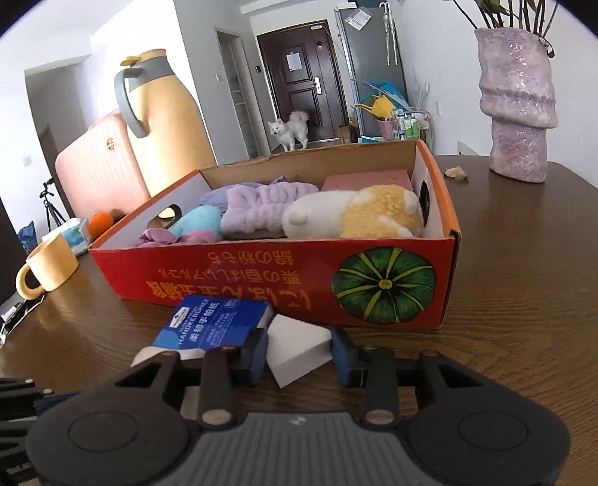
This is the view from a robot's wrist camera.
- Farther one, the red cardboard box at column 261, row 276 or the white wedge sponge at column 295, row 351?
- The red cardboard box.
